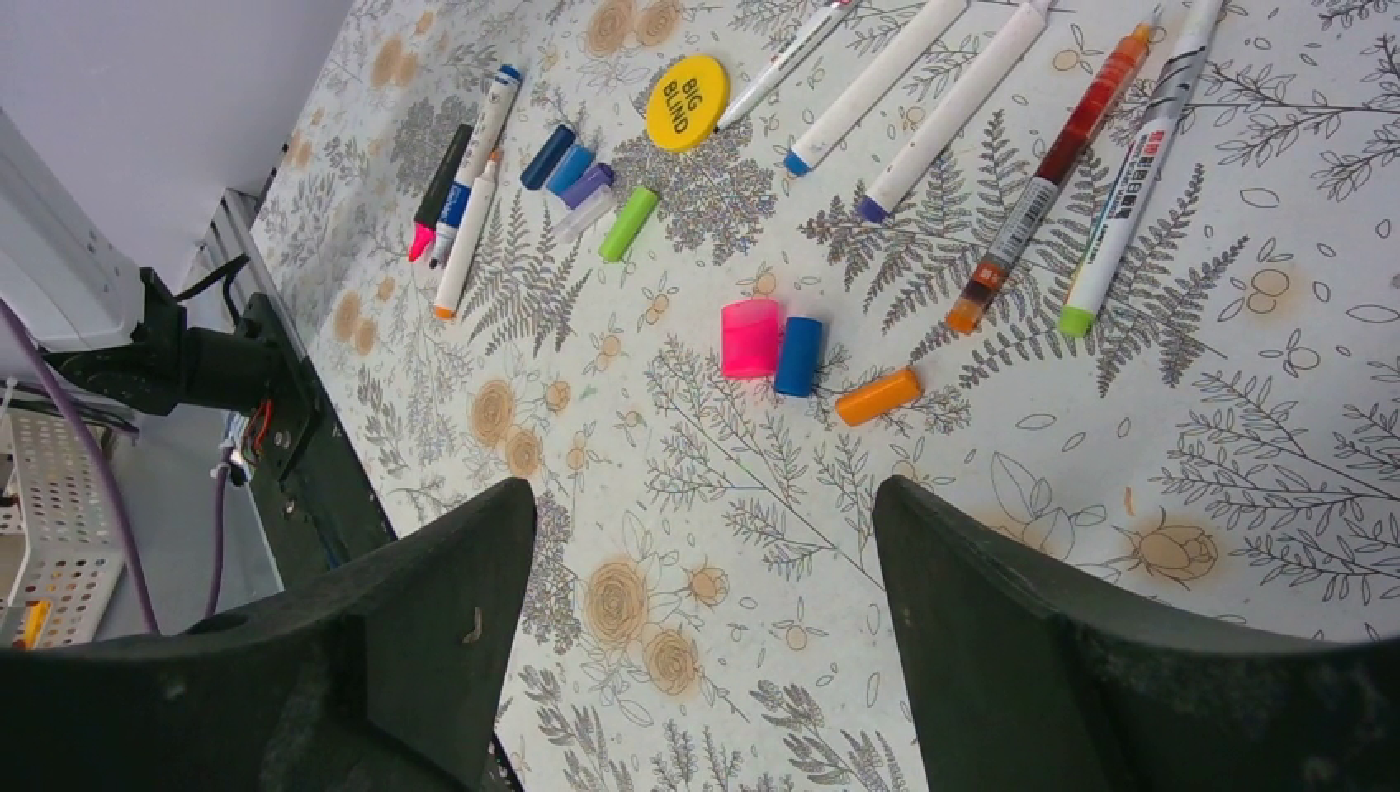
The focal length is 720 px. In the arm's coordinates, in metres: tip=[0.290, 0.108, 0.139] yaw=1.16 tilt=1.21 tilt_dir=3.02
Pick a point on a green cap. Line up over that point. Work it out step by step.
Green cap: pixel (644, 198)
Where the gripper would land: (931, 526)
Offset right in the image ~ -0.130 m
Offset up in the image ~ 0.168 m
Image right, in the arm's axes = (cos(yaw), sin(yaw)) = (cos(1.16), sin(1.16)) = (0.399, 0.917)
Image up, in the arm's axes = (-sin(yaw), cos(yaw)) = (-0.917, 0.399)
Move = offset right * image right + offset up * image up = -0.130 * (0.399, 0.917) + 0.168 * (-0.917, 0.399) = (-0.206, -0.052) m
New position = tip + move = (0.290, 0.108) + (-0.206, -0.052) = (0.084, 0.056) m
Distance to move = sqrt((-0.206)**2 + (-0.052)**2) = 0.212 m
Already lined up (within 0.02 m)? 0.212 >= 0.02, so no
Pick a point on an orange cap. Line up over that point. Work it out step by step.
Orange cap: pixel (897, 388)
Where the gripper would land: (931, 526)
Offset right in the image ~ -0.005 m
Offset up in the image ~ 0.050 m
Image right, in the arm's axes = (cos(yaw), sin(yaw)) = (cos(1.16), sin(1.16)) = (0.399, 0.917)
Image up, in the arm's axes = (-sin(yaw), cos(yaw)) = (-0.917, 0.399)
Move = offset right * image right + offset up * image up = -0.005 * (0.399, 0.917) + 0.050 * (-0.917, 0.399) = (-0.048, 0.015) m
New position = tip + move = (0.290, 0.108) + (-0.048, 0.015) = (0.242, 0.123) m
Distance to move = sqrt((-0.048)**2 + 0.015**2) = 0.050 m
Already lined up (within 0.02 m)? 0.050 >= 0.02, so no
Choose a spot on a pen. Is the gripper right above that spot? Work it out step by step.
Pen: pixel (1115, 75)
Where the gripper would land: (931, 526)
Offset right in the image ~ 0.078 m
Offset up in the image ~ 0.144 m
Image right, in the arm's axes = (cos(yaw), sin(yaw)) = (cos(1.16), sin(1.16)) = (0.399, 0.917)
Image up, in the arm's axes = (-sin(yaw), cos(yaw)) = (-0.917, 0.399)
Move = offset right * image right + offset up * image up = 0.078 * (0.399, 0.917) + 0.144 * (-0.917, 0.399) = (-0.101, 0.129) m
New position = tip + move = (0.290, 0.108) + (-0.101, 0.129) = (0.189, 0.237) m
Distance to move = sqrt((-0.101)**2 + 0.129**2) = 0.164 m
Lined up (within 0.02 m)? 0.164 >= 0.02, so no
